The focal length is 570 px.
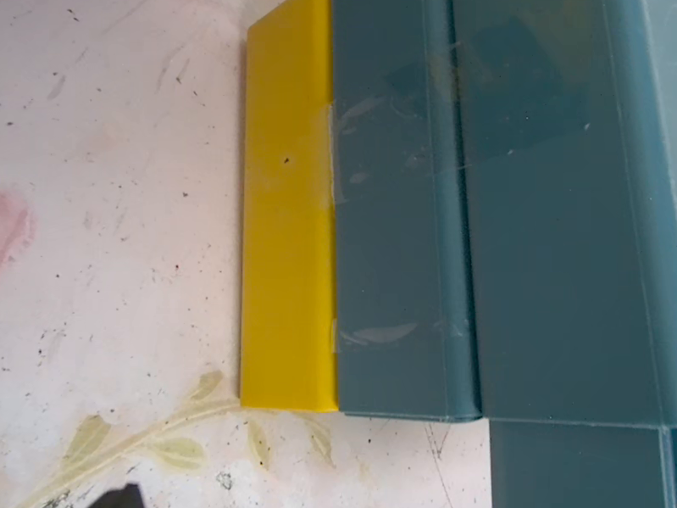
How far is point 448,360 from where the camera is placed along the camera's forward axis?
206 mm

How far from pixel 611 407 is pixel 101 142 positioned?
24.5 cm

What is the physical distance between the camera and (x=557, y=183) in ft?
0.59

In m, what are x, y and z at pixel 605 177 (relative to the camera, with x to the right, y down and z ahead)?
(0.084, -0.022, 0.167)

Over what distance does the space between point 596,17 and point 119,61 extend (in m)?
0.23

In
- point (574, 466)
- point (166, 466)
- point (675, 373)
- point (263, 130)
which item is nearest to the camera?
point (675, 373)

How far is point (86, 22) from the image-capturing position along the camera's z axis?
0.29 meters

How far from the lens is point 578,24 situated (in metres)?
0.18

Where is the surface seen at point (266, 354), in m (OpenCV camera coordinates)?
(-0.032, 0.044, 0.290)

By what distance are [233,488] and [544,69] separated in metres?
0.24

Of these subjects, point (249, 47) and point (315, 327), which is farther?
point (249, 47)

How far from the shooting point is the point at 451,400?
0.671 feet

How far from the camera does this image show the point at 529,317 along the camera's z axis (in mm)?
185

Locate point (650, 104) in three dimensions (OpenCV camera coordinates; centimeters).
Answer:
(9.7, -4.3, 16.2)

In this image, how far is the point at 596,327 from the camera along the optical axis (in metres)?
0.17

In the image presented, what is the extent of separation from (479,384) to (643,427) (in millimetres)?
60

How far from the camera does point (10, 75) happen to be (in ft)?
0.86

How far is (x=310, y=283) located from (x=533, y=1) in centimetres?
14.8

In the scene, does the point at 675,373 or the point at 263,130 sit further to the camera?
the point at 263,130

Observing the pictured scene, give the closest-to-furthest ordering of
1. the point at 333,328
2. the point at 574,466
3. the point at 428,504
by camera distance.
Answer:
1. the point at 574,466
2. the point at 333,328
3. the point at 428,504

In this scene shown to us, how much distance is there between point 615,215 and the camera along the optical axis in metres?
0.16

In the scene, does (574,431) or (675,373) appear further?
(574,431)

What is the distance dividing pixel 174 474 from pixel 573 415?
195mm
